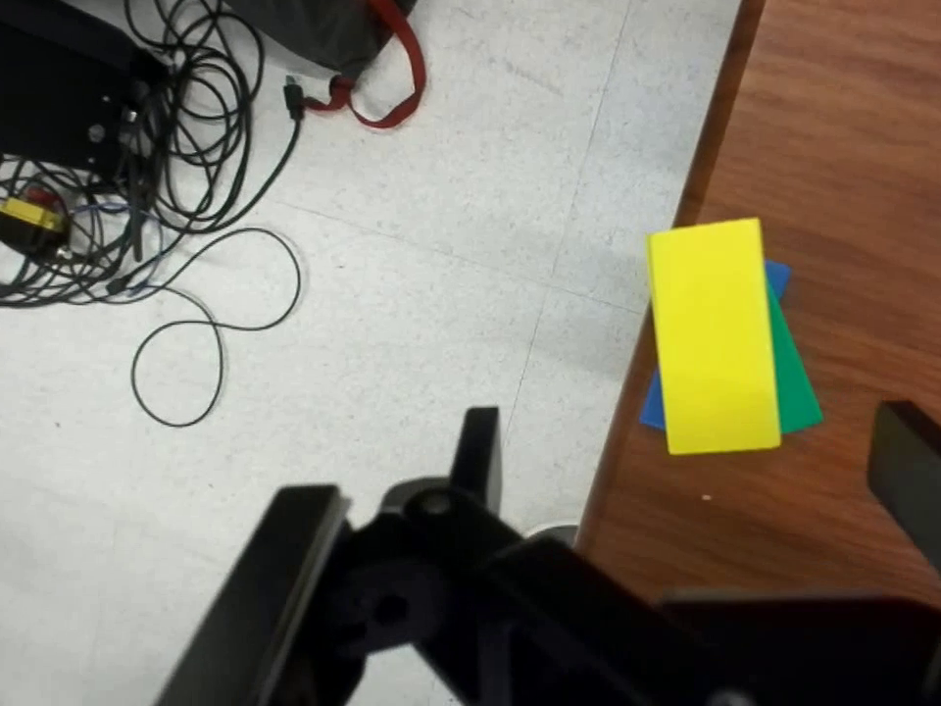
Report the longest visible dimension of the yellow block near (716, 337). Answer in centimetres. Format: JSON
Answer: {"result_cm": 5.8}
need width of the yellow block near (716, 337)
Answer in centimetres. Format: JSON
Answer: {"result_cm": 2.9}
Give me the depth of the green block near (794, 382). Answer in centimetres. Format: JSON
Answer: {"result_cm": 19.6}
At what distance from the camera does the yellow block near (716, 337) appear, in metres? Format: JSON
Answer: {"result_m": 0.185}
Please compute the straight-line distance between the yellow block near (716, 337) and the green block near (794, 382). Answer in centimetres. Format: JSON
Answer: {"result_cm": 2.9}
